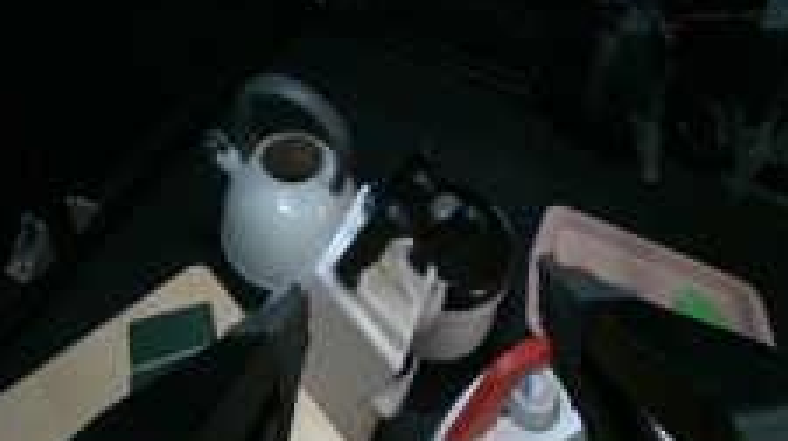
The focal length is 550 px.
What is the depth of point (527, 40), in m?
0.67
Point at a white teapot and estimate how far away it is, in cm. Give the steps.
Position in the image: (288, 194)
Opposite edges: (228, 187), (346, 171)
Size in pixels = sqrt((346 - 228)**2 + (187 - 171)**2) = 119 px
Real size ~ 9.0 cm
Depth = focal length * real size / size in pixels = 550 * 9.0 / 119 = 41.6 cm
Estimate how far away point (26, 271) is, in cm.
38.9
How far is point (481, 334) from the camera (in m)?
0.40
